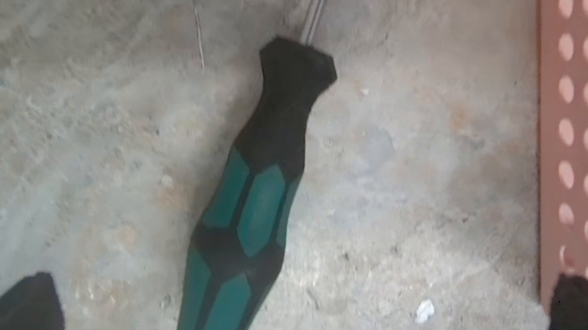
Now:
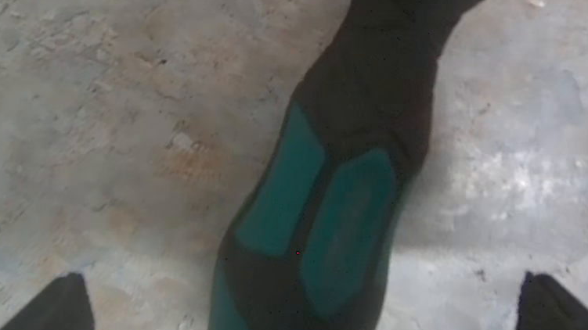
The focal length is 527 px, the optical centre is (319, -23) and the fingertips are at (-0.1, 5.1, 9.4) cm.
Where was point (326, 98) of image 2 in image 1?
[248, 140]
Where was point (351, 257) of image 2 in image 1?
[263, 224]
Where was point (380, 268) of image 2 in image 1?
[280, 232]
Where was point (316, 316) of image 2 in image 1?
[246, 257]
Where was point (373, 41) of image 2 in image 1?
[274, 111]
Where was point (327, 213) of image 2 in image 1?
[252, 201]
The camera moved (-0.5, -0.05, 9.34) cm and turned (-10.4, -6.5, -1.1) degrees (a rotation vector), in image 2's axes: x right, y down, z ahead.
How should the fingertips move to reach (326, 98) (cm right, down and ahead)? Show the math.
In image 1: (248, 140)
Lens distortion: small, but non-square pixels can throw off triangulation
Depth by eye ~ 8.9 cm
Right of the camera = (x - centre x) * depth / focal length = (326 - 319) * 8.9 / 527 = 0.1 cm
Down from the camera = (y - centre y) * depth / focal length = (98 - (-23)) * 8.9 / 527 = 2.0 cm
From the fingertips = (right, down, depth) - fingertips = (0.1, 2.0, 8.9) - (-0.1, 5.1, 9.4) = (0.2, -3.1, -0.5) cm
Between the fingers? no
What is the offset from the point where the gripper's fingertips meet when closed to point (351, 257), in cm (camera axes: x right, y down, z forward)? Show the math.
In image 1: (263, 224)
Lens distortion: small, but non-square pixels can throw off triangulation
Depth by eye ~ 8.8 cm
Right of the camera ~ 0.5 cm
Down from the camera ~ 4.4 cm
From the fingertips = (right, down, depth) - fingertips = (0.5, 4.4, 8.8) - (-0.1, 5.1, 9.4) = (0.6, -0.7, -0.6) cm
Between the fingers? yes
